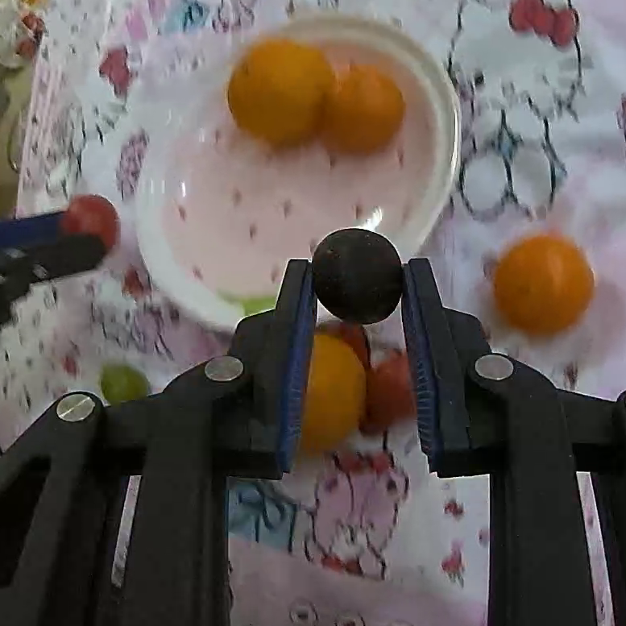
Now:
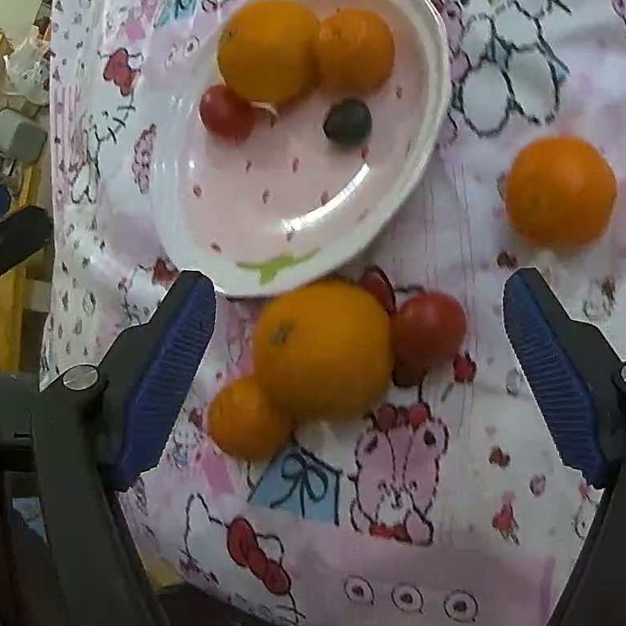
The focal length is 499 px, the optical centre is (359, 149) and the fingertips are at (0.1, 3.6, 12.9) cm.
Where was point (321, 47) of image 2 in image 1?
[332, 100]
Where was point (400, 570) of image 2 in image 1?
[347, 599]
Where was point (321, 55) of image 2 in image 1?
[330, 108]
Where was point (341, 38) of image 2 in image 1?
[352, 95]
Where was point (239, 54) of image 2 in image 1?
[250, 89]
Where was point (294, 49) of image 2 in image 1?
[304, 97]
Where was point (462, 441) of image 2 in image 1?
[421, 490]
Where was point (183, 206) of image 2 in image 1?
[166, 224]
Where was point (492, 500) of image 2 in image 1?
[443, 546]
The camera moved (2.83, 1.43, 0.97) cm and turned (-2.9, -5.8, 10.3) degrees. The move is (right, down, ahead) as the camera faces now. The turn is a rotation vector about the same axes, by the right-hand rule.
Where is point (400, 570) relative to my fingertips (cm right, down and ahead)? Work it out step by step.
Same point in image 1: (347, 599)
Lens distortion: too large to triangulate
Estimated depth ~ 14.6 cm
Right of the camera ~ 1.6 cm
Down from the camera ~ 16.9 cm
From the fingertips = (right, down, depth) - fingertips = (1.6, 16.9, 14.6) - (0.1, 3.6, 12.9) = (1.5, 13.3, 1.7) cm
Would closing now pinch that exact spot? no
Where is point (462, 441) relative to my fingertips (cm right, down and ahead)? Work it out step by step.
Same point in image 1: (421, 490)
Lens distortion: too large to triangulate
Estimated depth ~ 16.6 cm
Right of the camera ~ 4.0 cm
Down from the camera ~ 11.3 cm
From the fingertips = (right, down, depth) - fingertips = (4.0, 11.3, 16.6) - (0.1, 3.6, 12.9) = (3.9, 7.7, 3.7) cm
Would closing now pinch that exact spot? no
